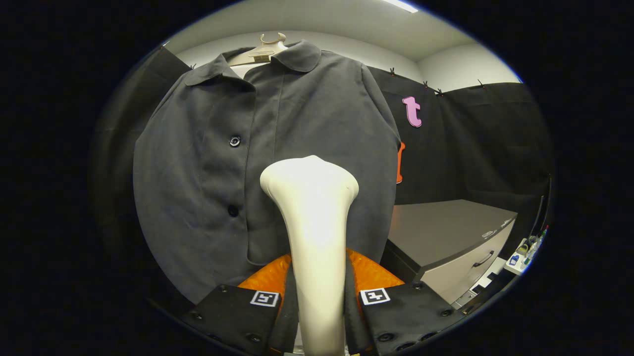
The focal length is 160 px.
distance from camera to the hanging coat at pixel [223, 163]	17 centimeters
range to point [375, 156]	21 centimeters
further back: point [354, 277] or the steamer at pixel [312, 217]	the steamer at pixel [312, 217]
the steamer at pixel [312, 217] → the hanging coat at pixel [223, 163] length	14 centimeters
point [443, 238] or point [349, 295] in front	point [349, 295]
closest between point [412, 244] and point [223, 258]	point [223, 258]
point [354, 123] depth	21 centimeters
